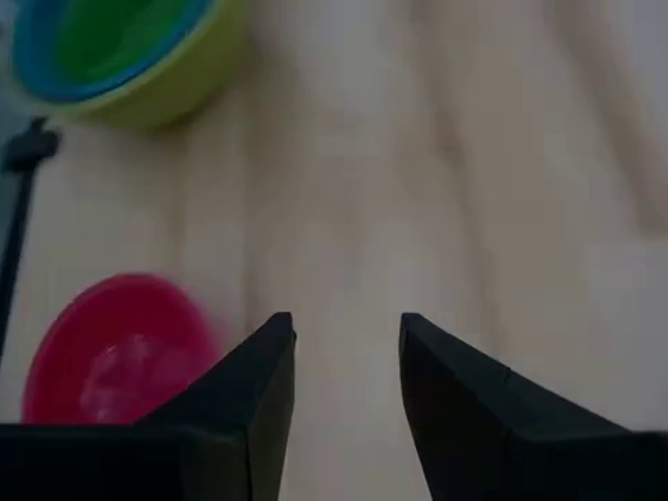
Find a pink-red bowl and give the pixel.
(114,356)
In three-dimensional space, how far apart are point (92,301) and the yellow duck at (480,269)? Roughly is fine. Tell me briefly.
I don't see a yellow duck.
